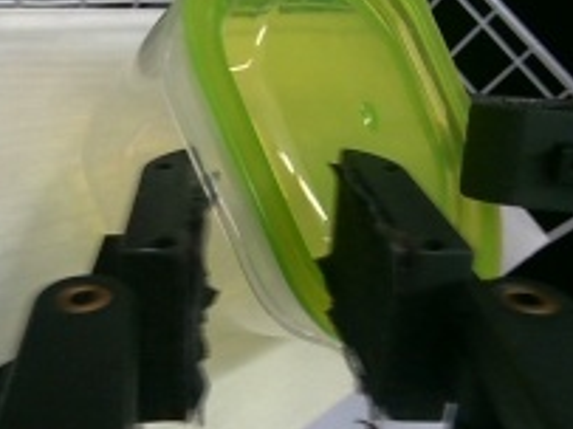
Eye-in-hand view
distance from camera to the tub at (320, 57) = 17.6 cm.
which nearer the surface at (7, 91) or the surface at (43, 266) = The surface at (43, 266).
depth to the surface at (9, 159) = 15.5 cm.
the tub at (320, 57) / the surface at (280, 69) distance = 1.3 cm.
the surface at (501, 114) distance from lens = 15.6 cm.
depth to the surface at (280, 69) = 17.0 cm.
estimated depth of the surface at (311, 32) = 17.6 cm.
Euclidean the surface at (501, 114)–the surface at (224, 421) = 10.1 cm.
